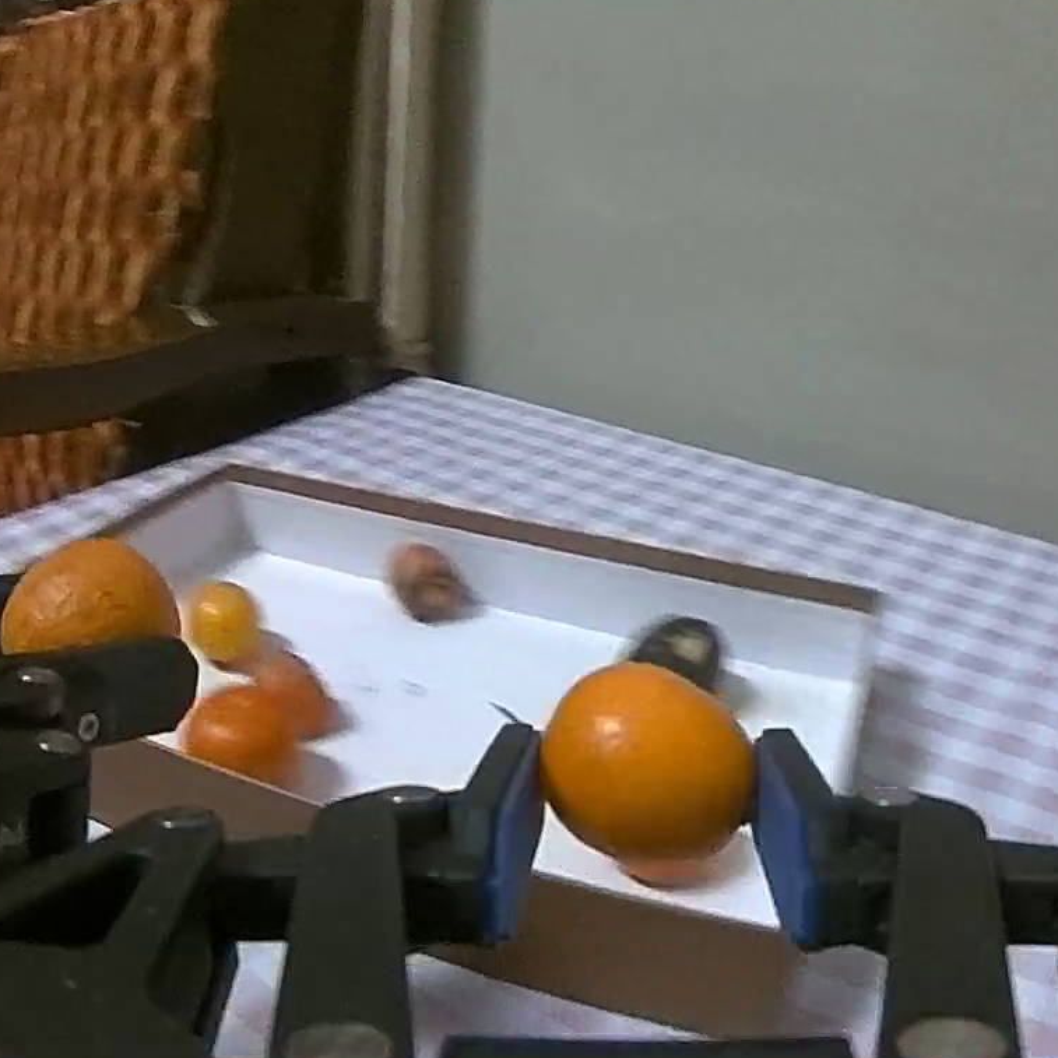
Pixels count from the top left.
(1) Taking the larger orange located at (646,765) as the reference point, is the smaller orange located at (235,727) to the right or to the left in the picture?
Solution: left
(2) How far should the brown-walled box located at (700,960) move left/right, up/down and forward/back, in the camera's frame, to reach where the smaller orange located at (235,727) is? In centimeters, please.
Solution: left by 14.8; up by 4.0; forward by 7.5
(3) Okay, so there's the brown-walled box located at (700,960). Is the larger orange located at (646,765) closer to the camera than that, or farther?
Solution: closer
